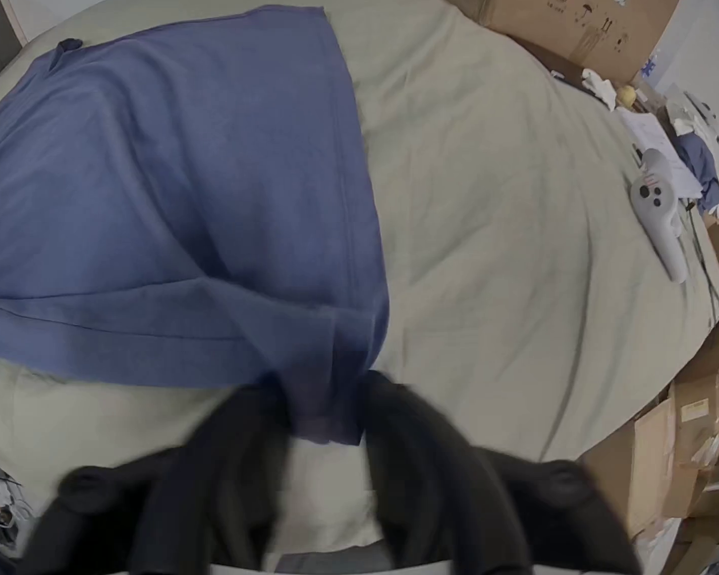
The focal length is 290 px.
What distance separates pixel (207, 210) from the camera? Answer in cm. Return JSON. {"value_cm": 13.6}
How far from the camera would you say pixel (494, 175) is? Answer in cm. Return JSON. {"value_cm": 19.0}
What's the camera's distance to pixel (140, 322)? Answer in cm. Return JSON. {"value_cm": 11.3}
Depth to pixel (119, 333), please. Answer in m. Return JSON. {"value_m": 0.109}
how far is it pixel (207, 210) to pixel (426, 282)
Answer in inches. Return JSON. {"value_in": 4.9}
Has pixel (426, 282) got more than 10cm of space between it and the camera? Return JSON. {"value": true}
